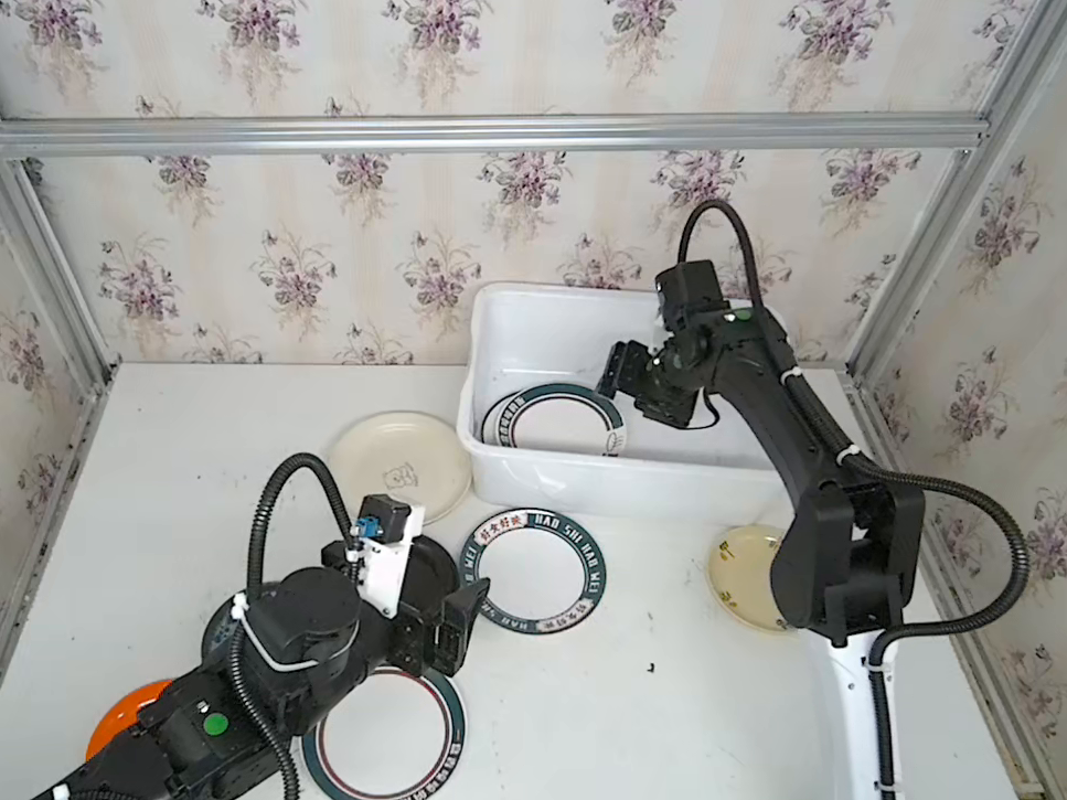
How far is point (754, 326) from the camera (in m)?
0.76
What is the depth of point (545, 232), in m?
1.14
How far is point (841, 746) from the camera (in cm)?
65.5
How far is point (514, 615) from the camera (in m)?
0.96
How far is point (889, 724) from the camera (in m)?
0.64
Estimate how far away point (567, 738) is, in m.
0.88
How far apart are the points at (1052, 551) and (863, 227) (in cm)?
48.2
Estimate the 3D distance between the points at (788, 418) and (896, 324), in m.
0.67
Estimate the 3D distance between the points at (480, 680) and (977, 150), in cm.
88.5
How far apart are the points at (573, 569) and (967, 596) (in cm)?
52.1
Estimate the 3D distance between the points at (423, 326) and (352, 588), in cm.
74.8
